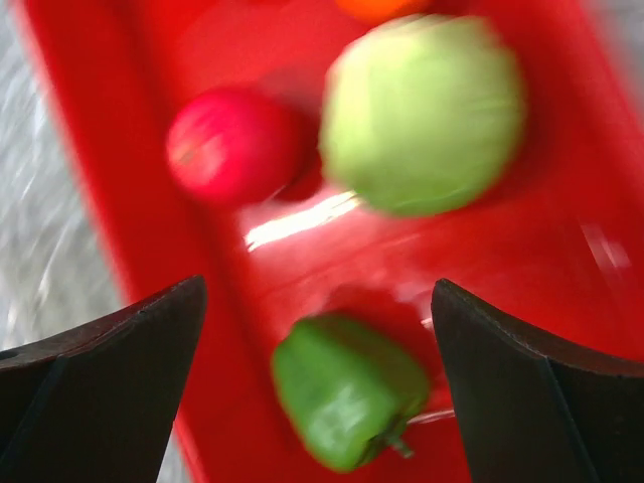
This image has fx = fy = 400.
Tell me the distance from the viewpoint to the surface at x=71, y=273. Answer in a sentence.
It's roughly 39.5 centimetres from the lens.
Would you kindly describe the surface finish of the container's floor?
Smooth and glossy, with bright reflections.
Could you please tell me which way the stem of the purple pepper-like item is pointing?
It's green, not purple; stem points towards the lower right.
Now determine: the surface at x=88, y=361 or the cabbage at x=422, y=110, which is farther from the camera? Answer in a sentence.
That would be the cabbage at x=422, y=110.
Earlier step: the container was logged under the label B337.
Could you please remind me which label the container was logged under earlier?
It was logged under B337.
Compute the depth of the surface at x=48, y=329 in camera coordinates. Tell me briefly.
Roughly 41.8 centimetres from the viewpoint.
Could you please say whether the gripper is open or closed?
The gripper is open, with a clear gap between its two dark fingers.
